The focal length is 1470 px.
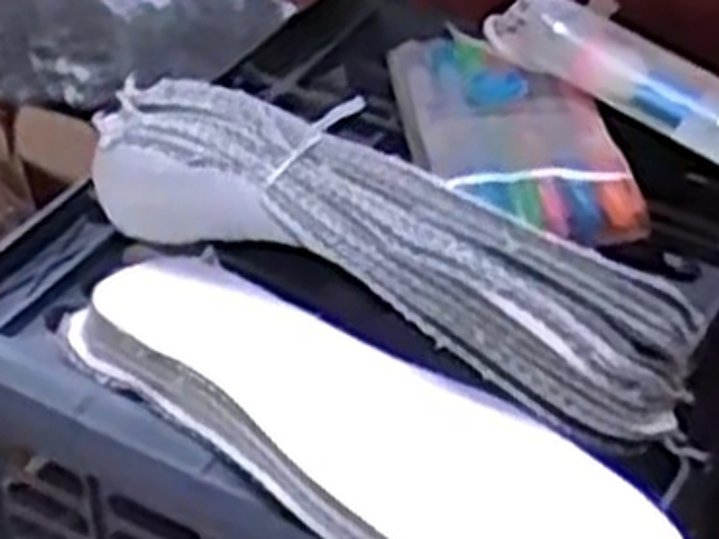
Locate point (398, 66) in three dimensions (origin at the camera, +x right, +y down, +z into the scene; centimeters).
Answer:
(1.8, -9.5, 69.1)

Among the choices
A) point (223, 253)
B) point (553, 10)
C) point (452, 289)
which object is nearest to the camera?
point (452, 289)

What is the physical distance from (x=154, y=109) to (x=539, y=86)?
7.25 inches

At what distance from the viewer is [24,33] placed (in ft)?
3.368

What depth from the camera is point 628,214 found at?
23.75 inches

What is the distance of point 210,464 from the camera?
1.616 ft

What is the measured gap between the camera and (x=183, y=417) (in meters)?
0.502

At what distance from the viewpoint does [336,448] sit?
514 mm

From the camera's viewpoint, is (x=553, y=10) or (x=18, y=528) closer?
(x=18, y=528)

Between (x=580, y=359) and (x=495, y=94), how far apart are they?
212mm

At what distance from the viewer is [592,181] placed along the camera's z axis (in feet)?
2.006

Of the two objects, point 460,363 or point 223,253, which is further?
point 223,253

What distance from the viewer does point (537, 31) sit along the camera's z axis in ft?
2.205

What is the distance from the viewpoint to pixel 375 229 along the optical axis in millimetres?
516

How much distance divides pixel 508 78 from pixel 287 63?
0.107m

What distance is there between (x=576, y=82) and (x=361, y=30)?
0.136 m

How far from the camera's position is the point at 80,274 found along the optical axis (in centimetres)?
58.1

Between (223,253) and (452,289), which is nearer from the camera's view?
(452,289)

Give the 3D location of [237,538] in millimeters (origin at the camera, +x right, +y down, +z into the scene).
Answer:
(-42, 93, 506)

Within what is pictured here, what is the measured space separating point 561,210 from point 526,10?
12.2 cm

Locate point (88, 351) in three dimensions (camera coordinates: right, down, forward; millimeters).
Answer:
(-98, 30, 532)

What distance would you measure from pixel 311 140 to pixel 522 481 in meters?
0.153

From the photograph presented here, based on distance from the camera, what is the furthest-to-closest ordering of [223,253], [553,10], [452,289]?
[553,10], [223,253], [452,289]
